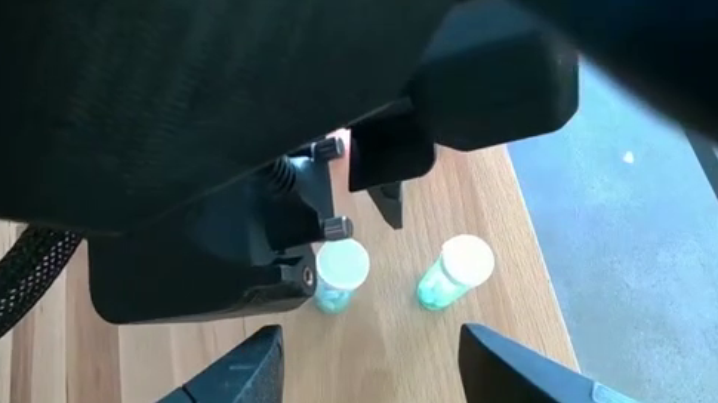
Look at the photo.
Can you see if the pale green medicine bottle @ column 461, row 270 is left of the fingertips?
no
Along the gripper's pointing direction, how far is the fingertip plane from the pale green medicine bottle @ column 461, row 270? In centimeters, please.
13 centimeters
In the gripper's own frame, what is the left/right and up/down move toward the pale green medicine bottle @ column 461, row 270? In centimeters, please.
5 centimeters to the right, then 3 centimeters down
